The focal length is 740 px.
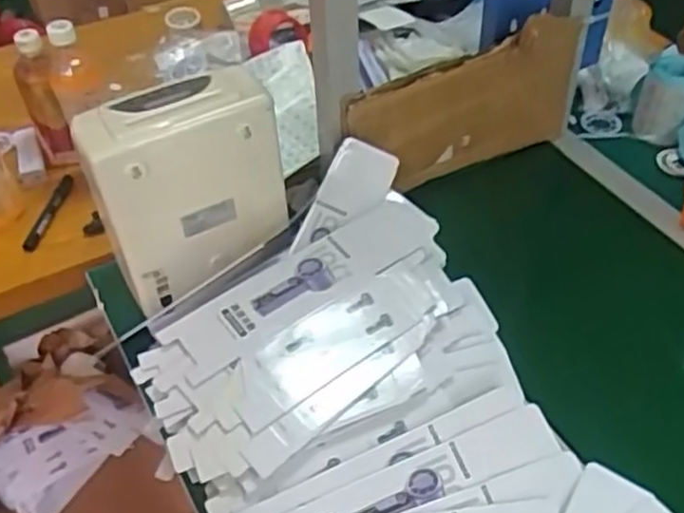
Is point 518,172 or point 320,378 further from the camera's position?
point 518,172

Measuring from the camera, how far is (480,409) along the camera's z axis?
2.297 ft

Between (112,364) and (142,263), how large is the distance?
0.822 m

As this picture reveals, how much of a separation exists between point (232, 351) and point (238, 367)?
0.056ft

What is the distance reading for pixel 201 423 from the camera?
2.151ft

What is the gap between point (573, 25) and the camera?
34.92 inches

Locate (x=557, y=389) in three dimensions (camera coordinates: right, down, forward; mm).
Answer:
(299, 185, 1015)

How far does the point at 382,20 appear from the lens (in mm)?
1054

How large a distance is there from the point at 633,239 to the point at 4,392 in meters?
1.375

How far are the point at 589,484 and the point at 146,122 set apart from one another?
1.749 feet

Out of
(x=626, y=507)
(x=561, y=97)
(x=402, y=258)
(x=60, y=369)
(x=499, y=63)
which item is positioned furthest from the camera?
(x=60, y=369)

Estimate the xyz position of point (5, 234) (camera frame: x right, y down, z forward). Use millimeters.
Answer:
(-428, -28, 957)

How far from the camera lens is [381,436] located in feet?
2.211

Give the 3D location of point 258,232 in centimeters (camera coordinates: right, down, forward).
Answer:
(-9.2, -2.7, 82.7)

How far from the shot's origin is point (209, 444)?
646 millimetres

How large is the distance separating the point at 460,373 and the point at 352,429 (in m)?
0.125

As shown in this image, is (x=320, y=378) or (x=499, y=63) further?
(x=499, y=63)

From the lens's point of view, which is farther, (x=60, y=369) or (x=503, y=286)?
(x=60, y=369)

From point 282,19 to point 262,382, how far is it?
0.545 meters

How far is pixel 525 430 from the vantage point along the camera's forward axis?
2.263 feet

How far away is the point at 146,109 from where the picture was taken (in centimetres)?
73.2

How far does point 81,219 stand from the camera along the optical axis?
0.966 metres

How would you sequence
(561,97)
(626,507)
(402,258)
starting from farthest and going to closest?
(561,97) → (402,258) → (626,507)
